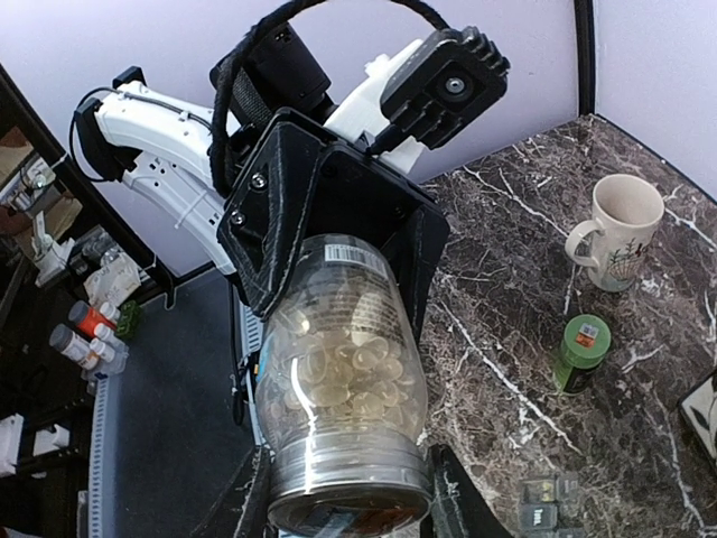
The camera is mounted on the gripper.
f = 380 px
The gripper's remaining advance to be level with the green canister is 0.200 meters.
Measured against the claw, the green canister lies right.
